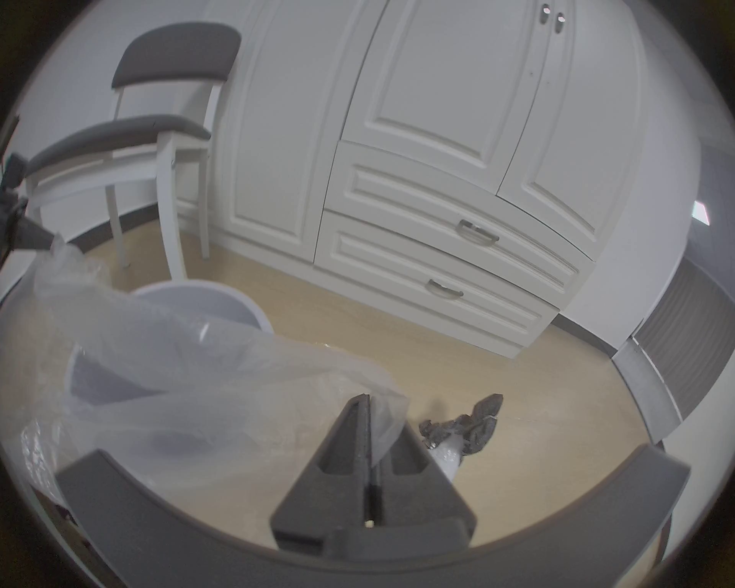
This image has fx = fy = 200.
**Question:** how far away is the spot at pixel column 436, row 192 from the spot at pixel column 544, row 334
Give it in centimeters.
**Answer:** Approx. 111.3 cm

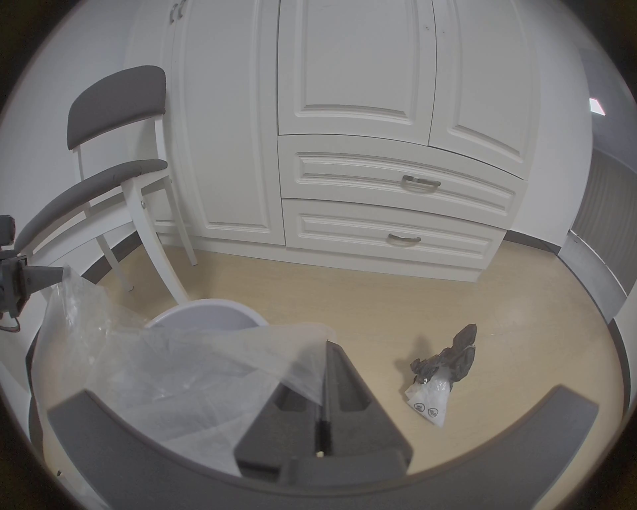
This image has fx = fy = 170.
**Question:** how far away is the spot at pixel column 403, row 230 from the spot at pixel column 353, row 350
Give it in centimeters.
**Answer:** Approx. 37.9 cm

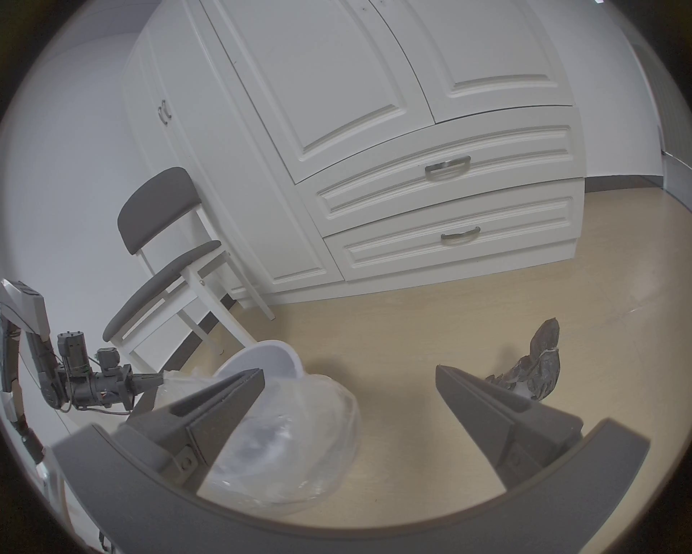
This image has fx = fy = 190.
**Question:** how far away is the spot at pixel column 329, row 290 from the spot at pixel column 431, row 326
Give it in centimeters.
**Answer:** Approx. 41.6 cm

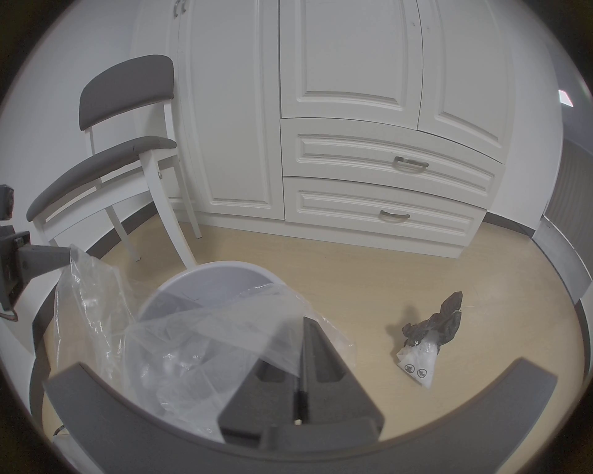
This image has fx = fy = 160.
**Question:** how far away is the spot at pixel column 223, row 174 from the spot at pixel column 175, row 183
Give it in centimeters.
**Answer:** Approx. 31.7 cm

